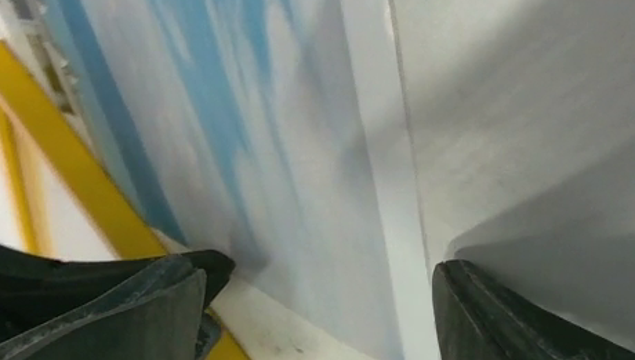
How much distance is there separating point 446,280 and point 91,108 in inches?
7.99

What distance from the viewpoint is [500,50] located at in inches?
4.44

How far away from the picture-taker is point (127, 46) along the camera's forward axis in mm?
221

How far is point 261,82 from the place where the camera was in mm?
172

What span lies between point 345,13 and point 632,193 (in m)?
0.071

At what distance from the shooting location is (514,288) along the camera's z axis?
0.139 metres

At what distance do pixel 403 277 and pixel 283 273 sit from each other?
0.207 feet

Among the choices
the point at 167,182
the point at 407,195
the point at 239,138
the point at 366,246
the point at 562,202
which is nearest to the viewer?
the point at 562,202

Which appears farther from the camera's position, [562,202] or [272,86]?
[272,86]

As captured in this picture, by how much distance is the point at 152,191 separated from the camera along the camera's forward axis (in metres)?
0.270

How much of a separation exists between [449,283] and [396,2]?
61mm

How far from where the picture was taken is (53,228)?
0.421 meters

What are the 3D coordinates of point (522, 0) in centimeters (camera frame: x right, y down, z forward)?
(3.6, -3.1, 10.5)

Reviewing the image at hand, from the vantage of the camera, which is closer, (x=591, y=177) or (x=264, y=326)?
(x=591, y=177)

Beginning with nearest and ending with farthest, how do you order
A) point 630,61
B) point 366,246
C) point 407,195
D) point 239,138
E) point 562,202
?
point 630,61 → point 562,202 → point 407,195 → point 366,246 → point 239,138

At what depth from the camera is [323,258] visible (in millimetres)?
194

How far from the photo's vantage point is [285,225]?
0.201 meters

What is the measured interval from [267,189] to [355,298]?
0.046m

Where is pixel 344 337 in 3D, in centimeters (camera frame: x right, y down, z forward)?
(1.0, 5.5, 20.9)

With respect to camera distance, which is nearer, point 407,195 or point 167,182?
point 407,195

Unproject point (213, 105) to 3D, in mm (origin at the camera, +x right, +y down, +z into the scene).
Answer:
(-34, -24, 198)

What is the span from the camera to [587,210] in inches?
4.54
